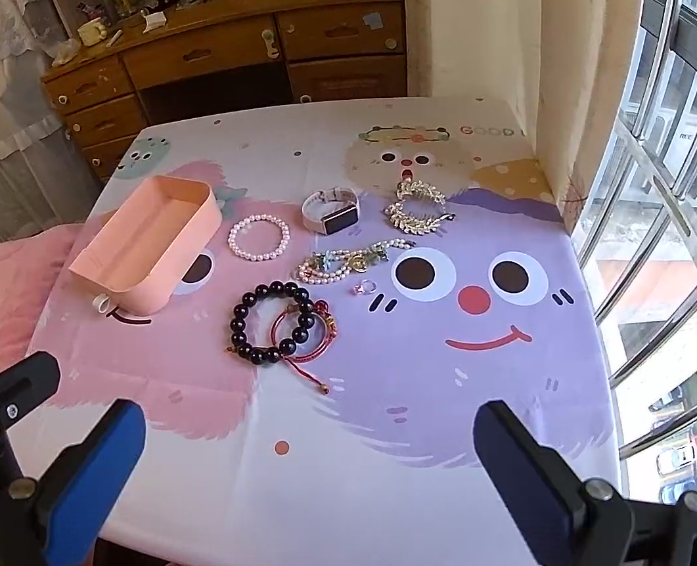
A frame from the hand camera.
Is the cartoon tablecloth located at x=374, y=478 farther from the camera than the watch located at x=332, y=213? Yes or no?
no

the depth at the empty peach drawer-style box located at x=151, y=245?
Around 47.0 centimetres.

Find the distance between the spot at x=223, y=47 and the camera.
Estimated at 94.9 centimetres.

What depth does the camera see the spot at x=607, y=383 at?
31.7 centimetres or so.

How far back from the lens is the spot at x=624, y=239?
Around 116.6 centimetres.

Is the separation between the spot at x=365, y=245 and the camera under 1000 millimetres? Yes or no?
yes

